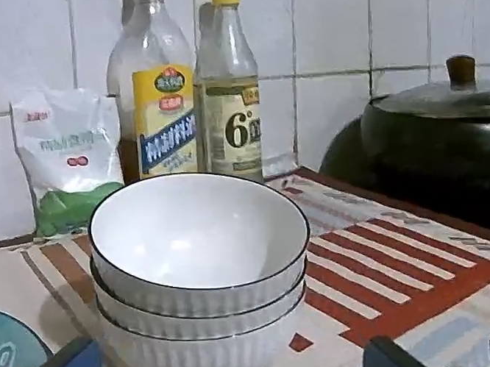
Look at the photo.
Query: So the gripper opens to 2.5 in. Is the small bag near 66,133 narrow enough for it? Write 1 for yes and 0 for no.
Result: 0
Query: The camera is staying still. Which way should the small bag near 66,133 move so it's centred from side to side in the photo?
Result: Right.
